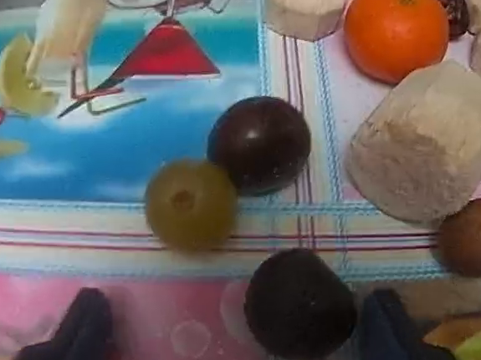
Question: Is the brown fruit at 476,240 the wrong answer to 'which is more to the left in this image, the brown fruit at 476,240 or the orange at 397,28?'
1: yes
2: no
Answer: 1

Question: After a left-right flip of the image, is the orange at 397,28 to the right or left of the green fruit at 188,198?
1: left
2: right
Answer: 1

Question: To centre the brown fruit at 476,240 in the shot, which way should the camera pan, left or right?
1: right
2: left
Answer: 1

